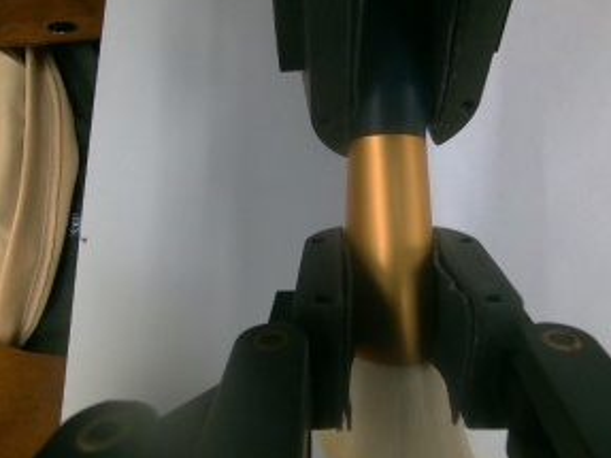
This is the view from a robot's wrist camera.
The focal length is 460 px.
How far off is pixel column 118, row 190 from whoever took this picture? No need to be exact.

19 cm

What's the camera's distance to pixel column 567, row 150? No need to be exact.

16 cm

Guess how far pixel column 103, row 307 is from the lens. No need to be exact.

19 cm

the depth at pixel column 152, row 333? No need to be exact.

18 cm

